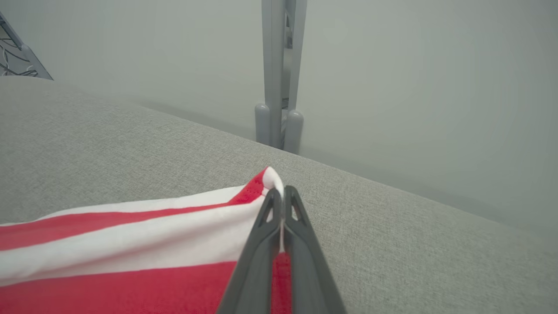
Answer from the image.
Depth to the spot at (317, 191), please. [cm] 18.7 cm
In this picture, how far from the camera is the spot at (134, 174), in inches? 7.6 in
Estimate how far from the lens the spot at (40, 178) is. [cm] 18.8 cm
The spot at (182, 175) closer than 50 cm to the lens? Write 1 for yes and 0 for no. 1
